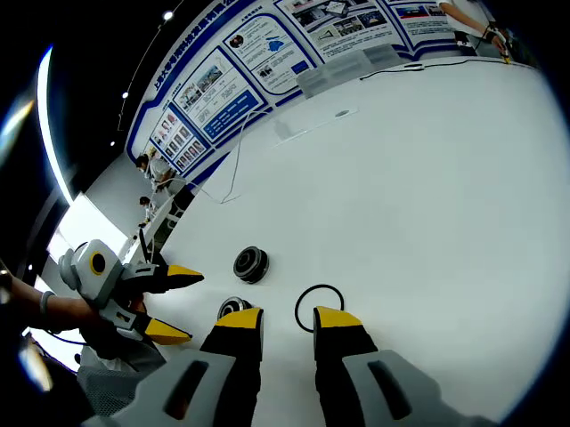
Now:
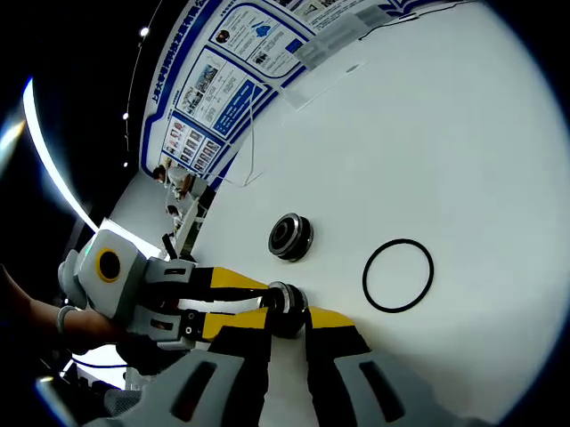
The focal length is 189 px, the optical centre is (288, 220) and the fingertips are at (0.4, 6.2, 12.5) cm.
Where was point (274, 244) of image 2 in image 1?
[238, 268]
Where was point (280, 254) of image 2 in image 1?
[241, 277]
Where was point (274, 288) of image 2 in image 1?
[232, 301]
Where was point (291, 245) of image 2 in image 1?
[251, 271]
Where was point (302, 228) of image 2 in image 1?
[260, 259]
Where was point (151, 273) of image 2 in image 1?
[126, 273]
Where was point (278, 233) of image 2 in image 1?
[242, 260]
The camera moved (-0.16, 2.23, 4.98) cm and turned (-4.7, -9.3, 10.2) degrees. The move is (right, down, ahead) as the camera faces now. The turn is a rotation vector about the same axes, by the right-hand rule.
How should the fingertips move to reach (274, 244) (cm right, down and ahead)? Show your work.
In image 1: (238, 268)
Lens distortion: too large to triangulate
Estimated depth ≈ 17.0 cm
Right of the camera = (x − centre x) × depth ÷ focal length = (274 − 288) × 17.0 ÷ 189 = -1.3 cm
Down from the camera = (y − centre y) × depth ÷ focal length = (244 − 220) × 17.0 ÷ 189 = 2.2 cm
Offset = (right, down, depth) − fingertips = (-1.3, 2.2, 17.0) − (0.4, 6.2, 12.5) = (-1.7, -4.0, 4.5) cm
Between the fingers? no
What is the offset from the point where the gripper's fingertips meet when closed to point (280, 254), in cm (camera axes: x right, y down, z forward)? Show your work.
In image 1: (241, 277)
Lens distortion: too large to triangulate
Estimated depth ≈ 15.9 cm
Right of the camera ≈ -0.6 cm
Down from the camera ≈ 3.0 cm
Offset = (right, down, depth) − fingertips = (-0.6, 3.0, 15.9) − (0.4, 6.2, 12.5) = (-1.0, -3.2, 3.4) cm
Between the fingers? no
